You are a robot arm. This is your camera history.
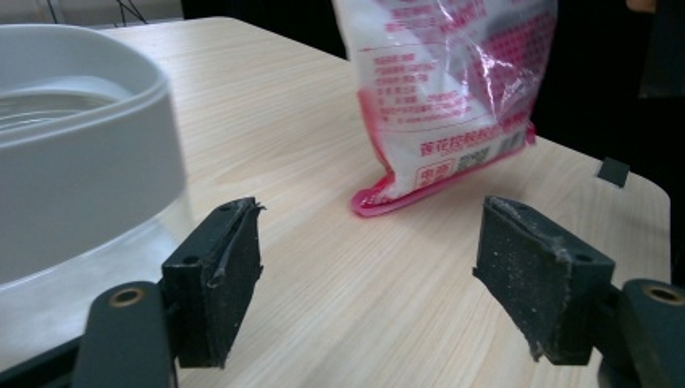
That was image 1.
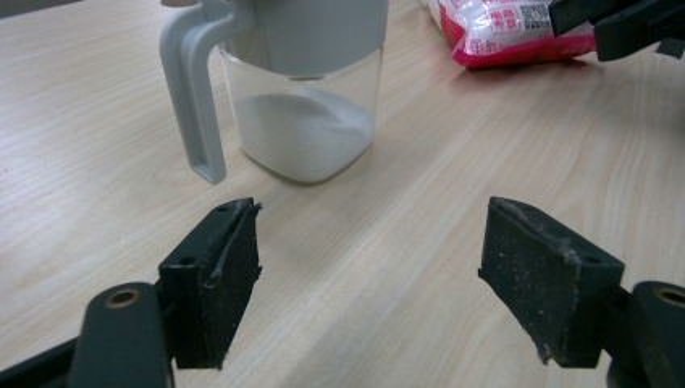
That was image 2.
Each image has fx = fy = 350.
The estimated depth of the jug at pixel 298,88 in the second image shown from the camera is sixteen centimetres.
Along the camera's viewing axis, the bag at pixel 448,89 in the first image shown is twenty-one centimetres out.
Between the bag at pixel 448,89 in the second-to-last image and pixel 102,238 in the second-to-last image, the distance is eighteen centimetres.
